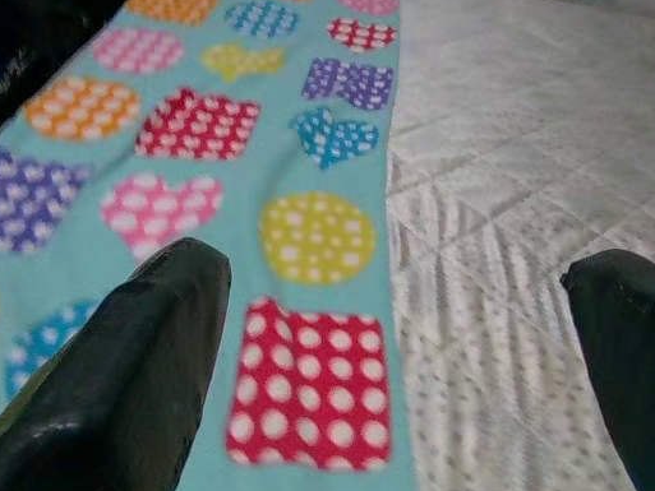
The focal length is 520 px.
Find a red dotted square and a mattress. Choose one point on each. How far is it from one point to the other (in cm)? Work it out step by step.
Red dotted square: pixel (312, 392), depth ≈ 43.3 cm
Mattress: pixel (564, 133), depth ≈ 80.8 cm
Gap across the image ≈ 46.8 cm
Depth gap = 80.8 - 43.3 = 37.5 cm
Straight-line distance = √(gap across the image² + depth gap²) = √(46.8² + 37.5²) = 60.0 cm
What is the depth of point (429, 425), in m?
0.436
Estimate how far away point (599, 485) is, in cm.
42.1
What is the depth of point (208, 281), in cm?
8.6
